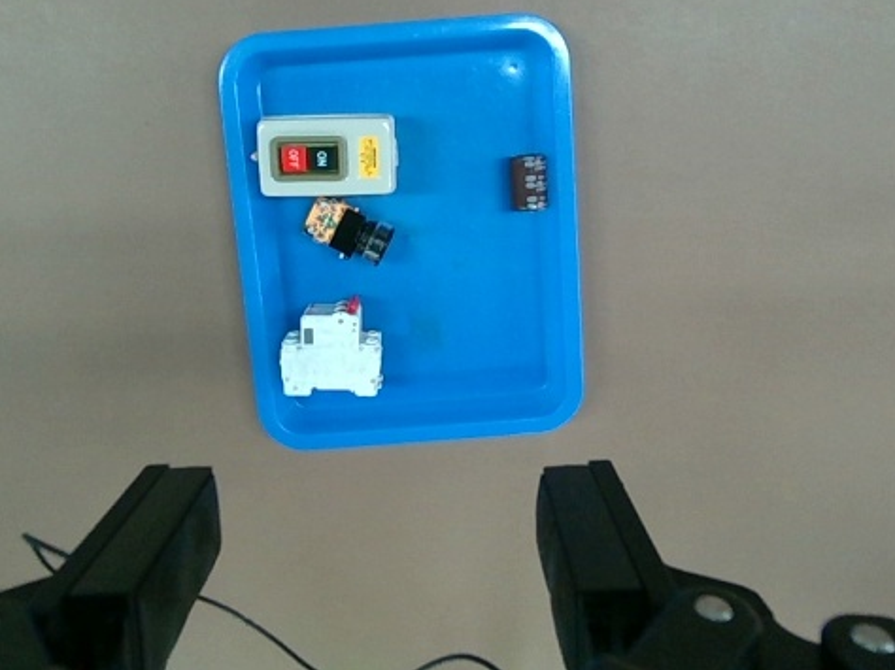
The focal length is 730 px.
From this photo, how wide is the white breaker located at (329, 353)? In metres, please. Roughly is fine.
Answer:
Roughly 0.08 metres.
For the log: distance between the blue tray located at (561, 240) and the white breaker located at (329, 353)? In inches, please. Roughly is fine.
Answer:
Roughly 8 inches.
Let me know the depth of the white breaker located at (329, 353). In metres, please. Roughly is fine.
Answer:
Roughly 0.57 metres.
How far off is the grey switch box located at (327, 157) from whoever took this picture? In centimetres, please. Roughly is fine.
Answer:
Roughly 52 centimetres.
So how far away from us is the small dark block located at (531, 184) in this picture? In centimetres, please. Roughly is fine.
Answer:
Roughly 56 centimetres.
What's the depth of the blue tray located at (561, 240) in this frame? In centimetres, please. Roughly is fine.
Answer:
Roughly 57 centimetres.
